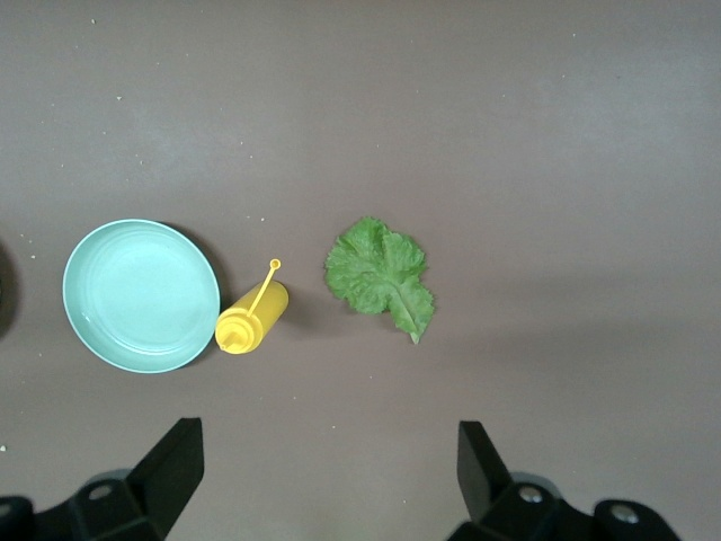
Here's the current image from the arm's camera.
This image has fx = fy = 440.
Input: Hey, which is nearer the camera, the lettuce leaf near [381, 276] or the yellow squeeze bottle near [252, 320]? Reply in plain English.
Output: The yellow squeeze bottle, by the look of it.
Input: How far is the mint green plate near [141, 295] located from the point at [496, 479]? Reply in plain English.
Output: About 55.3 cm, straight-line.
Input: Is the mint green plate near [141, 295] more distant from the camera than 29 cm? Reply YES or NO.
Output: YES.
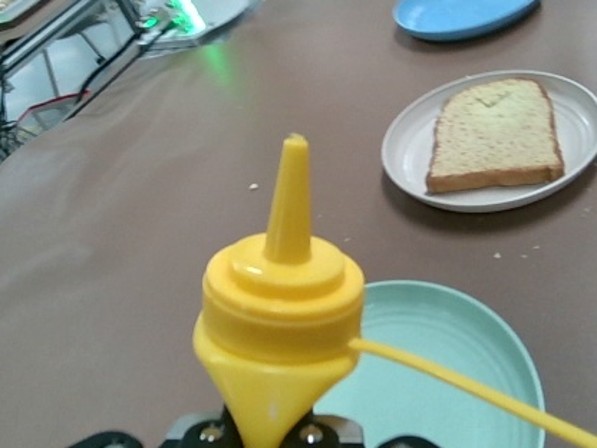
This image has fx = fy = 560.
Input: Hey, which is nearer the camera, the point at [13, 53] or the point at [381, 84]? Reply in plain English.
Output: The point at [381, 84], by the look of it.
Input: How far is the point at [247, 6] located from the yellow squeeze bottle near [280, 313]? Reply in plain English.
Output: About 104.9 cm, straight-line.
Input: Is the yellow squeeze bottle near [280, 313] more distant from the camera than 8.1 cm? Reply YES or NO.
Output: YES.
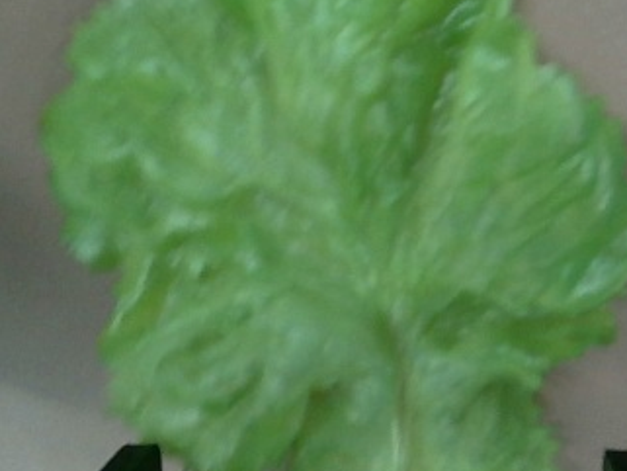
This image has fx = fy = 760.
Input: Hey, which is nearer the camera, the point at [26, 128] or the point at [594, 262]? Reply in plain English.
Output: The point at [594, 262], by the look of it.
Input: How far is the leaf near [346, 247] located from the point at [149, 45]? Reply in plain English.
Output: About 5.6 cm, straight-line.
Input: Is the leaf near [346, 247] more distant from the camera than 38 cm? Reply YES or NO.
Output: NO.
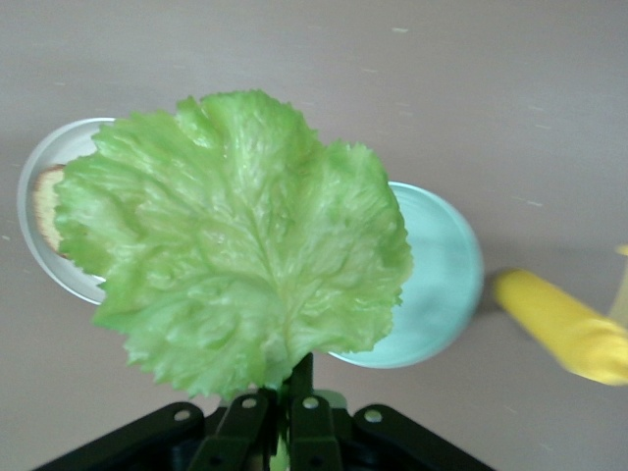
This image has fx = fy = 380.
Input: Hey, which is nearer the camera, the point at [612, 201] or the lettuce leaf near [235, 240]? Reply in plain English.
Output: The lettuce leaf near [235, 240], by the look of it.
Input: How far is the lettuce leaf near [235, 240] located from the point at [124, 236]? Reply in plain English.
Output: About 4.2 cm, straight-line.
Input: Is the point at [499, 58] more distant from the camera than 60 cm? Reply YES or NO.
Output: NO.
